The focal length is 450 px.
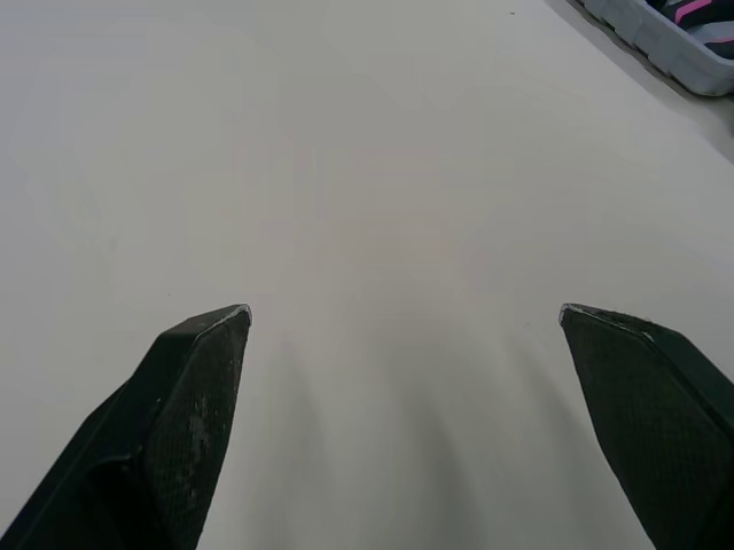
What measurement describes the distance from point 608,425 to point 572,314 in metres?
0.024

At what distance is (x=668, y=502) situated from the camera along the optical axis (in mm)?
66

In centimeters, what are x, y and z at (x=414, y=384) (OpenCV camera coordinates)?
(1.3, 3.4, 13.9)

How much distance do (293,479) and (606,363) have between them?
0.083 meters

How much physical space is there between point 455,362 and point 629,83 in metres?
0.188

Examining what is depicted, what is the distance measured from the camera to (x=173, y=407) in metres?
0.062

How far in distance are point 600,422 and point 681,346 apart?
23mm

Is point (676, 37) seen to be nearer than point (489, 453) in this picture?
No

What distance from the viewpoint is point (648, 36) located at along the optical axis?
0.761 ft

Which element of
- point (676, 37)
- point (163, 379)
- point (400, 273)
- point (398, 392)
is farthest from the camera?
point (676, 37)

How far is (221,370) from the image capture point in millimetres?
82

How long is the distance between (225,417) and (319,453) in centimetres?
5.0

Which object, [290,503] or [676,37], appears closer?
[290,503]

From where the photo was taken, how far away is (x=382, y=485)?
0.406 feet

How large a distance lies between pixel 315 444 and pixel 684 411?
91mm

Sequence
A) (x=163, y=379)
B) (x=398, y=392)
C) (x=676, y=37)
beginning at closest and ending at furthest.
(x=163, y=379)
(x=398, y=392)
(x=676, y=37)

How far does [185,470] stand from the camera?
2.55 inches

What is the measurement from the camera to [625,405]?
77 mm

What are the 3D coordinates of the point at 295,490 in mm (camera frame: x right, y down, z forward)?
(-20, 57, 118)

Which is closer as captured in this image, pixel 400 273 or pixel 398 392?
pixel 398 392

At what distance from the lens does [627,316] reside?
0.273 feet

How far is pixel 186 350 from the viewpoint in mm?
69

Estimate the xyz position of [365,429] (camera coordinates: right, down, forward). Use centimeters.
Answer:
(-0.2, 4.5, 13.1)
